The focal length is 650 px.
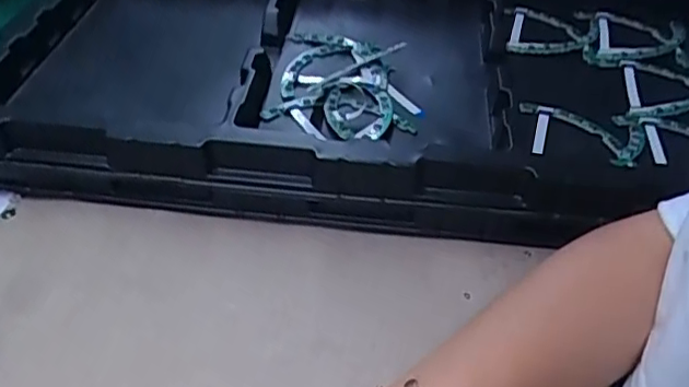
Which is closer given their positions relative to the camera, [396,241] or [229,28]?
[396,241]

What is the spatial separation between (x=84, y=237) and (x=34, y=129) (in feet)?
0.219

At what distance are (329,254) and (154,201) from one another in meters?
0.107

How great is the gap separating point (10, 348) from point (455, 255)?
0.756ft

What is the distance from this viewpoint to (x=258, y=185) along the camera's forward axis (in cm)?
36.4

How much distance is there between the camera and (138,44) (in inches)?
18.40

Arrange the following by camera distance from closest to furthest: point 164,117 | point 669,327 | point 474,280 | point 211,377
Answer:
point 669,327 → point 211,377 → point 474,280 → point 164,117

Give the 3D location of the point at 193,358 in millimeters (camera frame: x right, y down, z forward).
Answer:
(-72, 78, 309)

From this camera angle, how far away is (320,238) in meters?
0.369

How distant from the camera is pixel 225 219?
374mm

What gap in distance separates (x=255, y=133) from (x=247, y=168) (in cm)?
2.0

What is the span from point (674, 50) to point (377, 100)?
0.232 m

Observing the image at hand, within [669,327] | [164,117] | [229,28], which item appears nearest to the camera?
[669,327]

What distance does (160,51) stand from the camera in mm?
464

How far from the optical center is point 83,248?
0.353m

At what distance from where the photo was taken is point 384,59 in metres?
0.439

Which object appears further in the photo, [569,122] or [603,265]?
[569,122]

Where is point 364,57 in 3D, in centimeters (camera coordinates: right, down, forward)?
(1.4, -9.3, 44.4)

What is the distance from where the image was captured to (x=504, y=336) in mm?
260

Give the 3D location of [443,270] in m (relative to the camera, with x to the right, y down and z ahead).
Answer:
(0.054, 0.042, 0.355)

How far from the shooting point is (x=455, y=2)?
0.505 metres

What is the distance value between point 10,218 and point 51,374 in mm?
112

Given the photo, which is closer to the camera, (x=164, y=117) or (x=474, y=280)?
(x=474, y=280)
